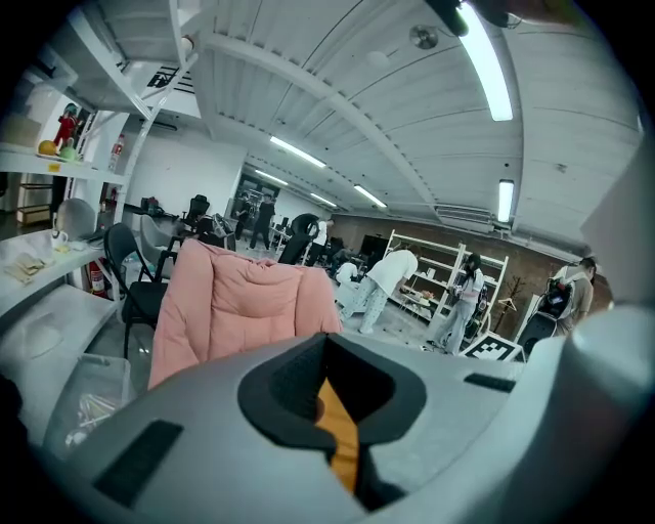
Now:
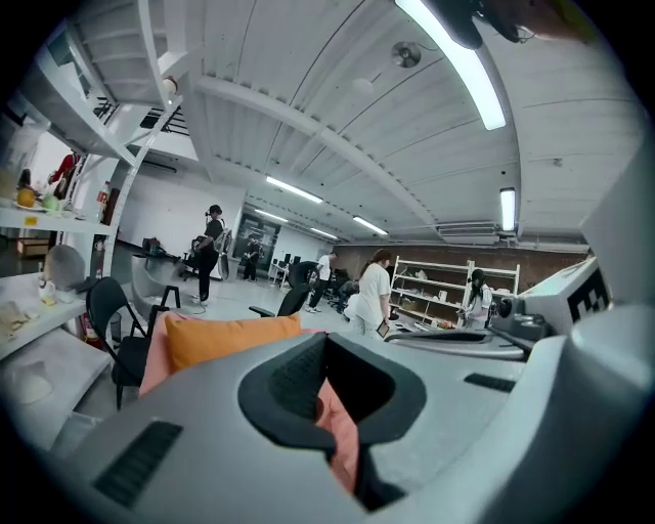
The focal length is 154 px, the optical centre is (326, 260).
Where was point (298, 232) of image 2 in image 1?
[297, 197]
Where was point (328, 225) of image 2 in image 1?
[328, 192]
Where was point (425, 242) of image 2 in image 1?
[422, 220]
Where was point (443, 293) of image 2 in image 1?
[432, 270]
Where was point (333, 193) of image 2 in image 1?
[336, 159]
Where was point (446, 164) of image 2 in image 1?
[452, 145]
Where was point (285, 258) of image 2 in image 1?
[282, 221]
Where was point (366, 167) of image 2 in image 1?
[373, 136]
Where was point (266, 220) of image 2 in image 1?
[265, 182]
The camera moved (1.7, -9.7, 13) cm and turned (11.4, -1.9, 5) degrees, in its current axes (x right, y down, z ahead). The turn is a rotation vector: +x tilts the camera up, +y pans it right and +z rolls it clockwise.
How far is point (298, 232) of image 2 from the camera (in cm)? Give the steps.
In image 1: (297, 197)
Lens distortion: small
With the camera's turn undone = (297, 197) rotated by (-11.4, 1.9, -5) degrees = (300, 233)
Shift in x = 300 - 298 = 2 px, too small to triangulate
Depth by eye: about 507.9 cm
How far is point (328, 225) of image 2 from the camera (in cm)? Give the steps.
In image 1: (328, 192)
Lens distortion: small
With the camera's turn undone = (328, 192) rotated by (-11.4, 1.9, -5) degrees = (329, 226)
Shift in x = 329 - 328 = 1 px, too small to triangulate
Depth by eye: about 544.3 cm
